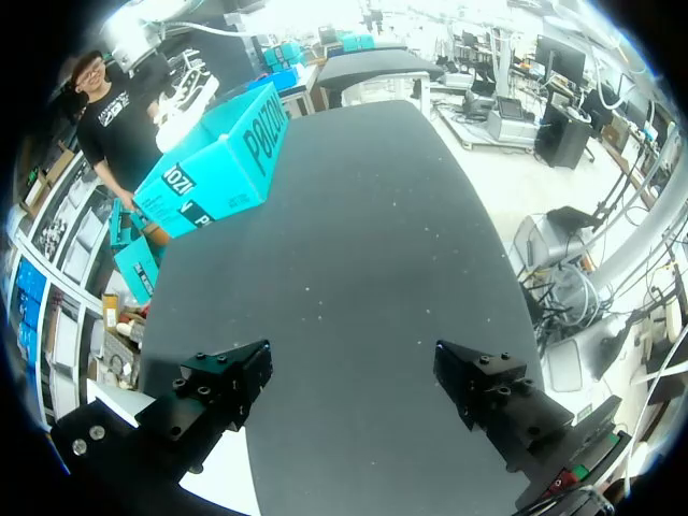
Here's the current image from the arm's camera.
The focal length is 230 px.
- Is the table near column 354, row 235 nearer than 70 cm to the camera or not? Reply YES or NO.
- YES
- Do you think pixel column 505, row 149 or pixel column 371, row 165 is closer to the camera?
- pixel column 371, row 165
- What's farther from the viewpoint: pixel column 216, row 142 or pixel column 260, row 205?
- pixel column 260, row 205
- Which one is less deep in the scene, pixel column 219, row 233 or pixel column 356, row 446?
- pixel column 356, row 446
